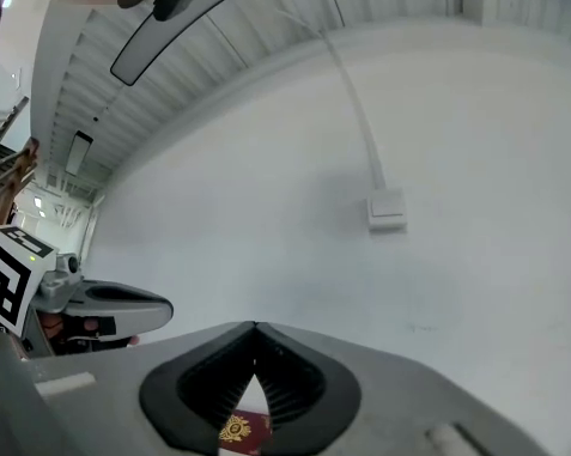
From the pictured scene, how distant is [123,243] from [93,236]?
139.1 centimetres

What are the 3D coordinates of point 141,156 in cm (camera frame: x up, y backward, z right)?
(71.9, -136.5, -136.5)

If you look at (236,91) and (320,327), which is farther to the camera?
(236,91)

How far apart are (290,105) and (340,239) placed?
1.903 ft

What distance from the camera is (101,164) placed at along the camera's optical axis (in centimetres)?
173.7

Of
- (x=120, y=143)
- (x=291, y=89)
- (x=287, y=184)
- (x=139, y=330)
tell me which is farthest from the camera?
(x=120, y=143)

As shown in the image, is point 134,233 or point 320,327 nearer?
point 320,327

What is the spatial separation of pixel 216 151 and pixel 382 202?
0.734 metres

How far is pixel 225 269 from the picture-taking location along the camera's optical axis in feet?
1.814

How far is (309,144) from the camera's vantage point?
22.29 inches

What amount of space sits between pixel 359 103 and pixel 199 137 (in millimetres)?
836

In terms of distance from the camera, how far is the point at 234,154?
2.325ft

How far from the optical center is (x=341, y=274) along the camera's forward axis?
417 mm

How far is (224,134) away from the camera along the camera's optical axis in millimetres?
795

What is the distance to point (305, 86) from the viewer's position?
26.25 inches

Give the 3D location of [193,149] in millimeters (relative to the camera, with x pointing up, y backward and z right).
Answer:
(453, -893, -507)

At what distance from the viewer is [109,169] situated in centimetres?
187.0

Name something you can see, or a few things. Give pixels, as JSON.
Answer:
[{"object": "booklet", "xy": [241, 435]}]
